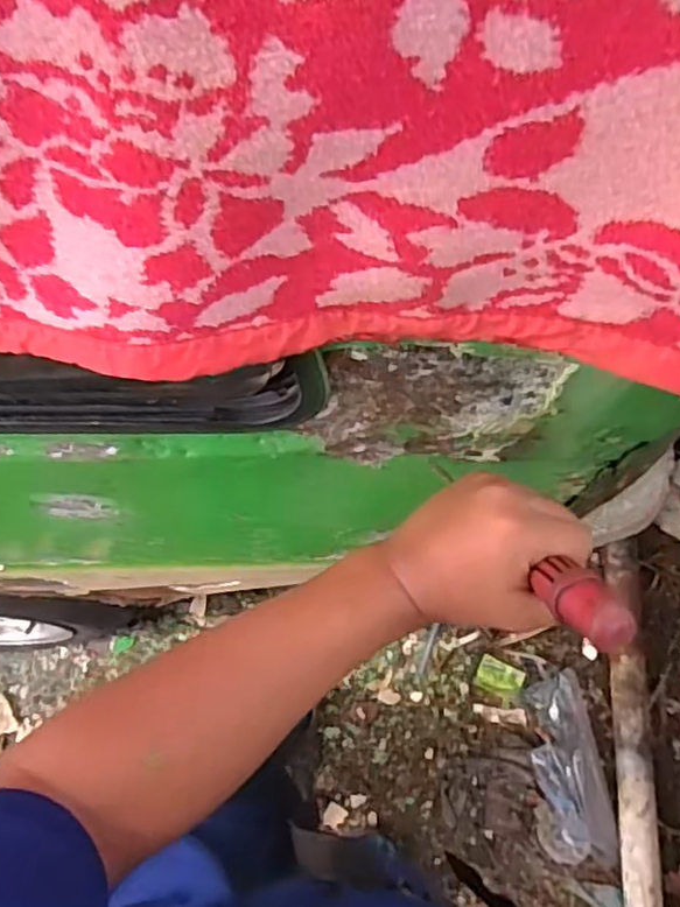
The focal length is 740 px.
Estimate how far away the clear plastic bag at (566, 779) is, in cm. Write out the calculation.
Opposite edges: (555, 672), (581, 864)
Real size ≈ 33.0 cm
Size in the image = √((581 − 555)² + (864 − 672)²) = 194 px
Depth = focal length × real size ÷ size in the image = 740 × 33.0 ÷ 194 = 125.9 cm
